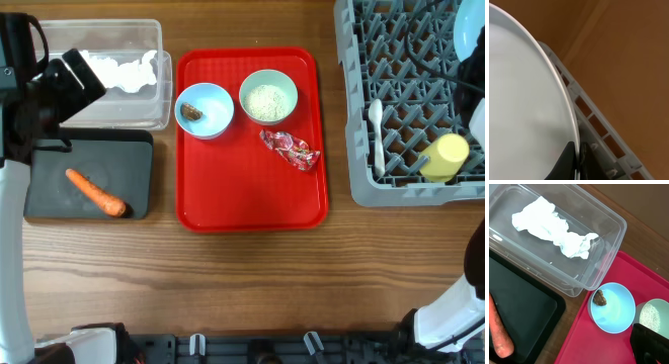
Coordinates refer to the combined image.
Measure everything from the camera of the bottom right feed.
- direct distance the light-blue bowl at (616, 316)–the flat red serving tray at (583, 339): 4.2 in
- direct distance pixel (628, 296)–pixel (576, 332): 6.4 in
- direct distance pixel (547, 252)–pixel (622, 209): 11.1 in
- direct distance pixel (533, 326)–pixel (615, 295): 9.1 in
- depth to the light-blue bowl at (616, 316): 17.6 in
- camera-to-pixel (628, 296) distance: 17.1 in
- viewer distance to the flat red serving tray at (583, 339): 16.2 in
